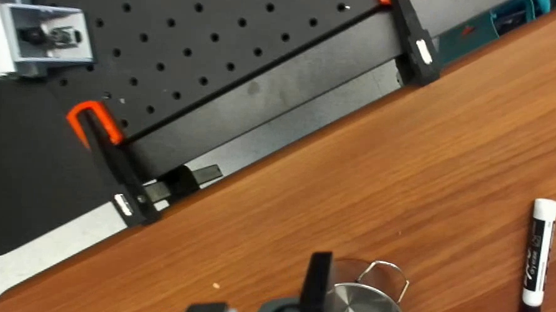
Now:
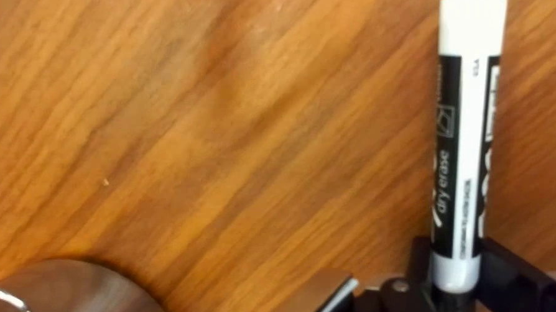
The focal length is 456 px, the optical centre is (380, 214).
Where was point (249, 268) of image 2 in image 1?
[445, 287]
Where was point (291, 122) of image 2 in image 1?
[492, 231]
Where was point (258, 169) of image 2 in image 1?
[470, 245]
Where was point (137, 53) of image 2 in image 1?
[443, 187]
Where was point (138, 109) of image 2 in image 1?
[432, 208]
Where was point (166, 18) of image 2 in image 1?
[462, 179]
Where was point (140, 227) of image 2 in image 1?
[404, 256]
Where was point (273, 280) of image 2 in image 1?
[453, 296]
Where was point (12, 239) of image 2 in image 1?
[336, 245]
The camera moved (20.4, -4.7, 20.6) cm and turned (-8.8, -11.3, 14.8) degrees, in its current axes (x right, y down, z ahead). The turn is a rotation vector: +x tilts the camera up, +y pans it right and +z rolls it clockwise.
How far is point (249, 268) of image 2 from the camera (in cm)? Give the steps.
In image 1: (445, 287)
Lens distortion: small
With the camera's turn undone = (445, 287) rotated by (8.8, 11.3, -14.8) degrees = (547, 187)
Disparity in x = 547 − 249 = 298 px
Pixels from centre = 547 − 380 = 167 px
Depth = (focal length × move right − pixels from centre × move ahead) ÷ disparity = (456 × 20.4 − 167 × 20.6) ÷ 298 = (9302.4 − 3440.2) ÷ 298 = 5862.2 ÷ 298 = 19.7 cm
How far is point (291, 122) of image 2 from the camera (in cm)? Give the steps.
In image 1: (492, 231)
Lens distortion: small
With the camera's turn undone = (492, 231) rotated by (8.8, 11.3, -14.8) degrees = (586, 116)
Disparity in x = 586 − 291 = 295 px
Pixels from centre = 586 − 380 = 206 px
Depth = (focal length × move right − pixels from centre × move ahead) ÷ disparity = (456 × 20.4 − 206 × 20.6) ÷ 295 = (9302.4 − 4243.6) ÷ 295 = 5058.8 ÷ 295 = 17.1 cm
